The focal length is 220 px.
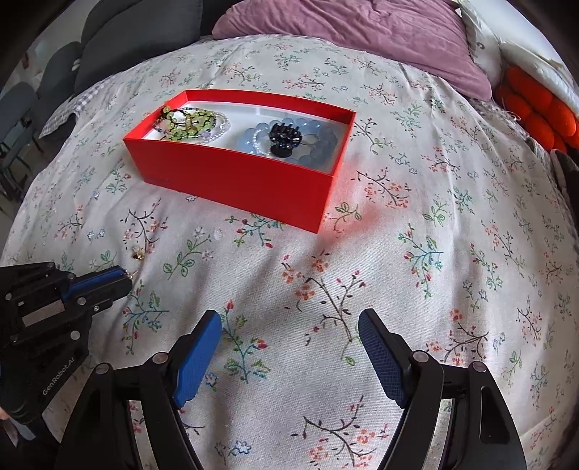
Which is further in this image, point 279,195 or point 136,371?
point 279,195

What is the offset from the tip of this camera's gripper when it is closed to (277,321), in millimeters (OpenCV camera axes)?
(-9, 3, -1)

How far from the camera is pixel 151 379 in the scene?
0.057 m

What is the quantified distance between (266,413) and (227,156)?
0.151 metres

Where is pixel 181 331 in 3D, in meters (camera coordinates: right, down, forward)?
(-0.071, 0.050, 0.126)

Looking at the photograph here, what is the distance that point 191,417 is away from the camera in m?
0.100

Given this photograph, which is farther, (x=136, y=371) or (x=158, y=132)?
(x=158, y=132)

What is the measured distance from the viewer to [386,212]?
0.541 ft

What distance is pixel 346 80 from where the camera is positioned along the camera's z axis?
0.829ft

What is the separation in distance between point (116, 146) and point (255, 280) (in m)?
0.262

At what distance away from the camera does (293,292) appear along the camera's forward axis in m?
0.135

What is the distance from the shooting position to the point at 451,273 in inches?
5.74

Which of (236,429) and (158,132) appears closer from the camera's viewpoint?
(236,429)

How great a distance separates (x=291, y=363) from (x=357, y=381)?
0.134ft

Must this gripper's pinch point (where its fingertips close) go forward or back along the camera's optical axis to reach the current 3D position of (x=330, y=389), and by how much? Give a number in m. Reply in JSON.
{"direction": "back", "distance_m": 0.020}

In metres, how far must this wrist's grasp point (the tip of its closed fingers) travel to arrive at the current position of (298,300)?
0.010

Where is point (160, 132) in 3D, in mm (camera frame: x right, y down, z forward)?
(-119, -111, 156)

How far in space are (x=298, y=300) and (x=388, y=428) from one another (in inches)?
4.03

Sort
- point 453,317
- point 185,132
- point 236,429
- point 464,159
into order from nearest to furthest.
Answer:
point 236,429
point 453,317
point 185,132
point 464,159

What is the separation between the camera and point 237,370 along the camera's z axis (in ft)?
0.381

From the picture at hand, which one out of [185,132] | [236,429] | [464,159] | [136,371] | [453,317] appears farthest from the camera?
[464,159]

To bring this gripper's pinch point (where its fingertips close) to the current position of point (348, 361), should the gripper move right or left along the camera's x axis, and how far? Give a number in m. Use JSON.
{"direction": "right", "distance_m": 0.033}

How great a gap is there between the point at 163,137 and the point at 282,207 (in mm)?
131

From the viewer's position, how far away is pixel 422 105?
24.0 centimetres

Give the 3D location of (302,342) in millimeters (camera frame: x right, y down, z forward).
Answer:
(7, 51, 124)

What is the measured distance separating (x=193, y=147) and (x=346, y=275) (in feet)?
0.423

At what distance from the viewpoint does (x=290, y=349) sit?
12.2 cm
